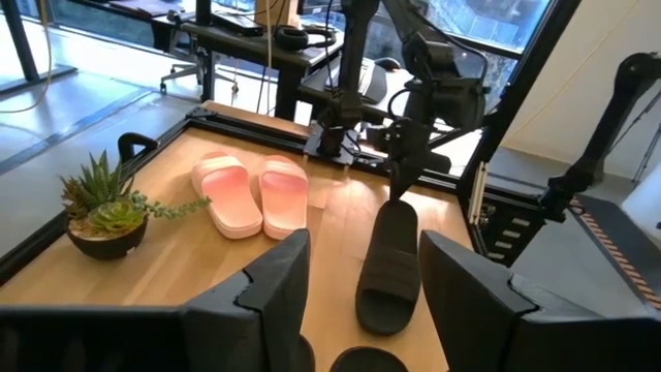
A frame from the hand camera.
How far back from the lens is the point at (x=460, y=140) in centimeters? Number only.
84.8
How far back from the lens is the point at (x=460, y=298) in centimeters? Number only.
7.7
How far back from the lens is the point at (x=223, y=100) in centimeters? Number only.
276.2
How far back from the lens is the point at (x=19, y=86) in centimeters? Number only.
226.0
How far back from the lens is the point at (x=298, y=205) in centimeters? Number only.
65.4
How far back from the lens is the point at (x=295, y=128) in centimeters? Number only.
95.8
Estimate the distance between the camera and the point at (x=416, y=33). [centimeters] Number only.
57.8
